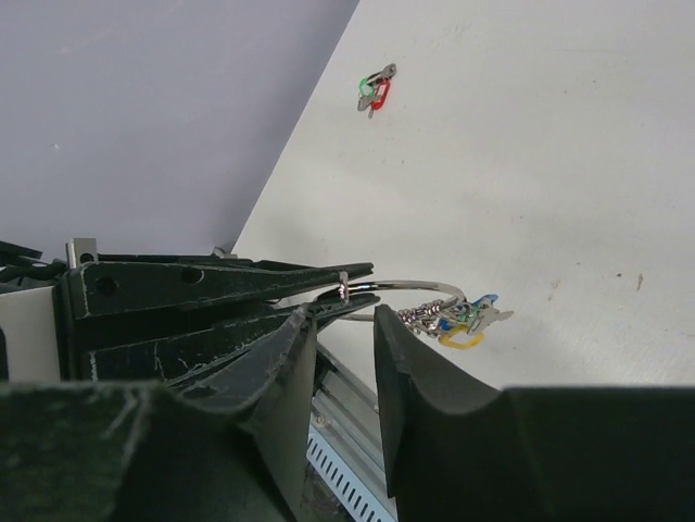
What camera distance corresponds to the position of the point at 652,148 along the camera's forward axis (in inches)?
14.97

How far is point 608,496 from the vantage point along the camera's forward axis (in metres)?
0.030

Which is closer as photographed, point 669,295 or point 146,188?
point 669,295

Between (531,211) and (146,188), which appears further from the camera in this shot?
(146,188)

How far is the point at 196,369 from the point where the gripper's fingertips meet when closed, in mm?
72

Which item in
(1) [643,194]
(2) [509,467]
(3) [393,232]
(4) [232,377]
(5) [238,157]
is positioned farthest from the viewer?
(5) [238,157]

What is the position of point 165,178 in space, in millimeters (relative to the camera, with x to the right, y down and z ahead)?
(-322, -149, 737)

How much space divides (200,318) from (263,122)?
69.6cm

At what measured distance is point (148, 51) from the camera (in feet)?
2.117

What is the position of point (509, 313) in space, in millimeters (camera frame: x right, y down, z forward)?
(161, 50, 422)

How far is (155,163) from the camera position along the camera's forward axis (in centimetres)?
71.6

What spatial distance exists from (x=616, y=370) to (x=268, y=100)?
27.69 inches

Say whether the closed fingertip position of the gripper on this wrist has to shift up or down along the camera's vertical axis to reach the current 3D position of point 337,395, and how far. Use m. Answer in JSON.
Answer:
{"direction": "down", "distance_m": 0.150}

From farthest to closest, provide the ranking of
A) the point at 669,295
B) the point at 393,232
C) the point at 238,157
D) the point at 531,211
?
the point at 238,157
the point at 393,232
the point at 531,211
the point at 669,295

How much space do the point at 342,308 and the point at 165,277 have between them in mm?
77

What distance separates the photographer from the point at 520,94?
19.16 inches

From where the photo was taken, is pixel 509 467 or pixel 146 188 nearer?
pixel 509 467

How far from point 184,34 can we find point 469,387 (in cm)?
75.9

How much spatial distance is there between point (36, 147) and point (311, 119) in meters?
0.424

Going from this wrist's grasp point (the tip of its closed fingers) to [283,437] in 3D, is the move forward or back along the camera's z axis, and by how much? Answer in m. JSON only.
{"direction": "back", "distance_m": 0.077}

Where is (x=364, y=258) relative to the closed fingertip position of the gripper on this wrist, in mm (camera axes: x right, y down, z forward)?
(22, -25, 425)

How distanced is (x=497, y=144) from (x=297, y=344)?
0.455 m

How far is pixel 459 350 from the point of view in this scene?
1.450ft

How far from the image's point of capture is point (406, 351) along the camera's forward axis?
9.9 cm

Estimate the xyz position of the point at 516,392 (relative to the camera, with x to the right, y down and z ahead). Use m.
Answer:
(0.014, 0.011, 0.035)

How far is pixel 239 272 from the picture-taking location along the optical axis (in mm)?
187

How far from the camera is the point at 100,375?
0.515 feet
